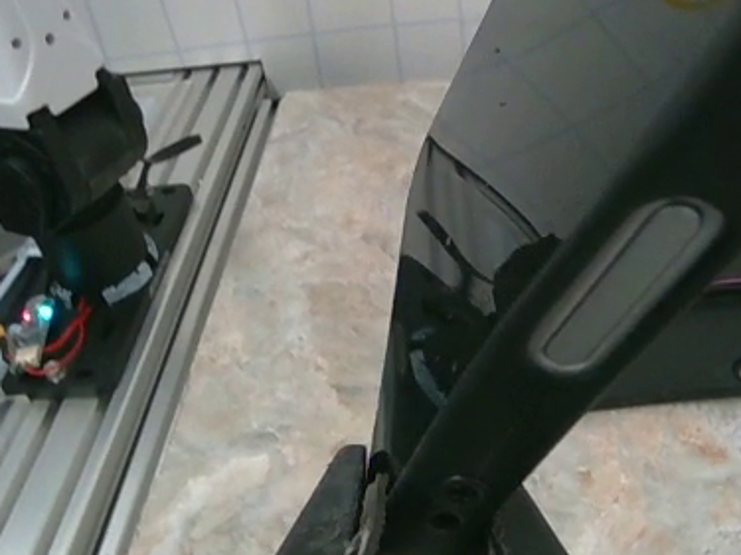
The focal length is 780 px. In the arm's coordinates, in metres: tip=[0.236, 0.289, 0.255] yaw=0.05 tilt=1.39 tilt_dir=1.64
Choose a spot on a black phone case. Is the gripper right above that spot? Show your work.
Black phone case: pixel (728, 332)
Spot straight below the gripper: (421, 488)
Gap right in the picture ≈ 0.148 m
Gap up in the picture ≈ 0.244 m
Picture right, in the arm's axes = (cos(yaw), sin(yaw)) = (cos(0.05), sin(0.05)) = (0.999, 0.050)
Picture up, in the arm's axes = (-sin(yaw), cos(yaw)) = (-0.050, 0.999)
Move = gap right × picture right + gap up × picture up = 0.148 × (0.999, 0.050) + 0.244 × (-0.050, 0.999) = (0.136, 0.251) m
Goal = tip + move = (0.236, 0.289) + (0.136, 0.251) = (0.372, 0.540) m
Length of the move = √(0.136² + 0.251²) = 0.285 m
Lined up (within 0.02 m)? 0.285 ≥ 0.02, so no
